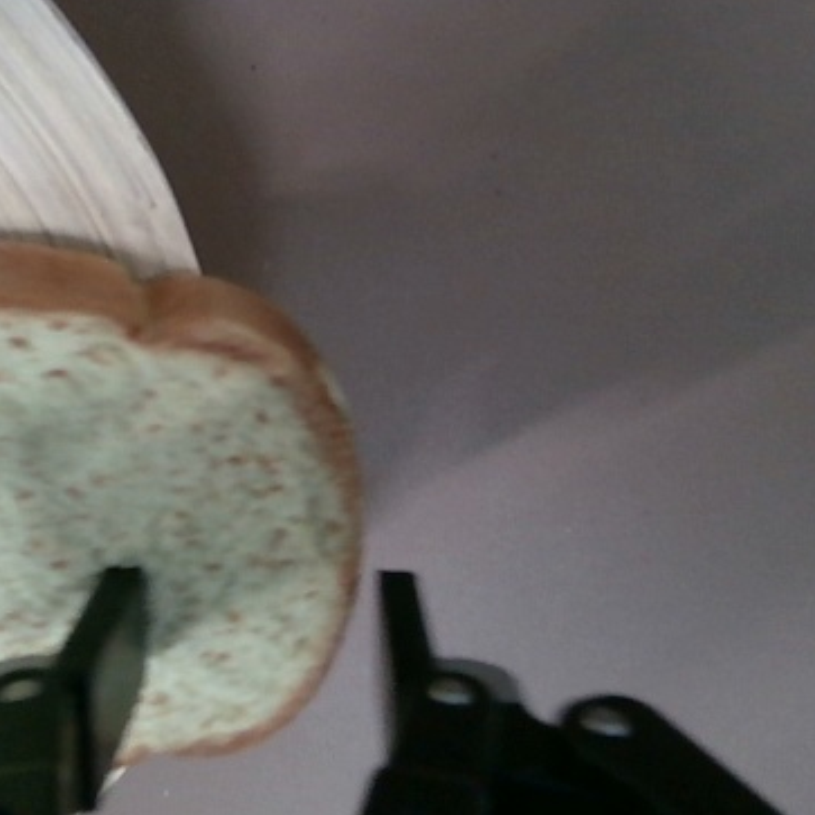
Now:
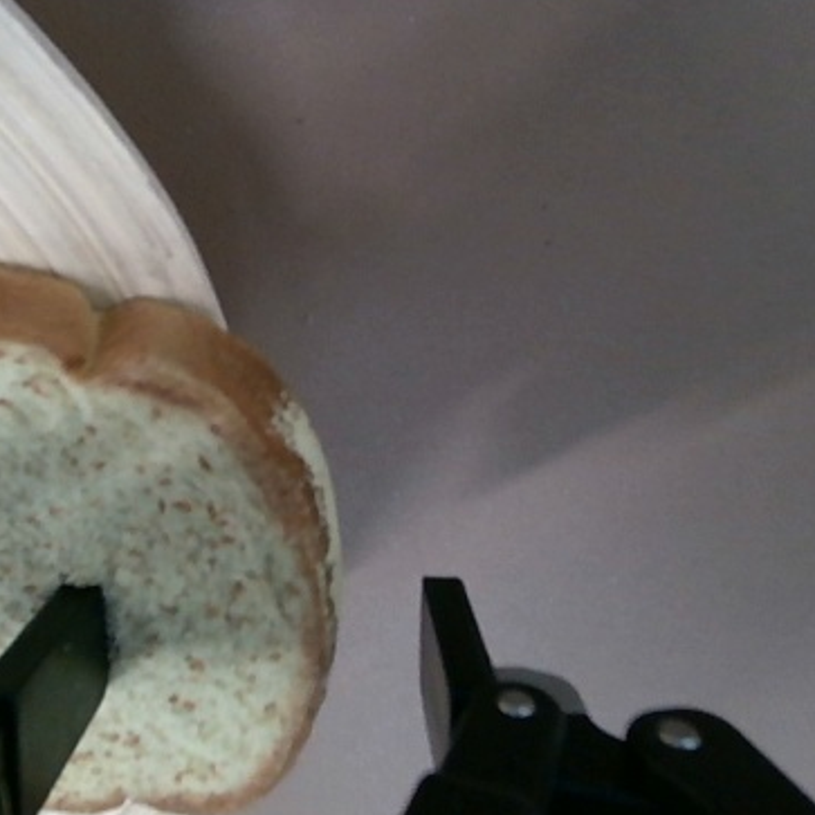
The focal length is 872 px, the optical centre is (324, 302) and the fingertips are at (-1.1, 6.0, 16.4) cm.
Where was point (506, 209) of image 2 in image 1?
[484, 184]
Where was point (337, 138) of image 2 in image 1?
[320, 110]
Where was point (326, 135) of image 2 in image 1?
[313, 113]
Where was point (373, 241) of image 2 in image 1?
[353, 211]
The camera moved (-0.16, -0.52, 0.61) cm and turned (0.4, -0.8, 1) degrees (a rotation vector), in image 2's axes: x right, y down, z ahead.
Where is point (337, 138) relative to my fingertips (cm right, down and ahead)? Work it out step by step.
In image 1: (320, 110)
Lens distortion: small
With the camera's turn undone = (320, 110) rotated by (-0.4, 0.8, -1) degrees = (329, 116)
Shift in y = 116 - 138 = -22 px
Pixels from centre = 116 - 302 = -186 px
Depth = (focal length * move down - pixels from centre * move ahead) / shift = (872 * (-0.52) - (-186) * 0.61) / (-22) = (-453.44 - (-113.46)) / (-22) = -339.98 / (-22) = 15.5 cm
Right of the camera = (x - centre x) * depth / focal length = (337 - 324) * 15.5 / 872 = 0.2 cm
Down from the camera = (y - centre y) * depth / focal length = (138 - 302) * 15.5 / 872 = -2.9 cm
From the fingertips = (right, down, depth) - fingertips = (0.2, -2.9, 15.5) - (-1.1, 6.0, 16.4) = (1.3, -8.9, -0.9) cm
Is that point where the fingertips would close? no
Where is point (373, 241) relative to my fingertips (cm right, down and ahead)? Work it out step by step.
In image 1: (353, 211)
Lens distortion: small
With the camera's turn undone = (353, 211) rotated by (-0.4, 0.8, -1) degrees = (364, 217)
Shift in y = 217 - 241 = -24 px
Pixels from centre = 217 - 302 = -85 px
Depth = (focal length * move down - pixels from centre * move ahead) / shift = (872 * (-0.52) - (-85) * 0.61) / (-24) = (-453.44 - (-51.85)) / (-24) = -401.59 / (-24) = 16.7 cm
Right of the camera = (x - centre x) * depth / focal length = (373 - 324) * 16.7 / 872 = 0.9 cm
Down from the camera = (y - centre y) * depth / focal length = (241 - 302) * 16.7 / 872 = -1.2 cm
From the fingertips = (right, down, depth) - fingertips = (0.9, -1.2, 16.7) - (-1.1, 6.0, 16.4) = (2.0, -7.2, 0.3) cm
Is that point where the fingertips would close? no
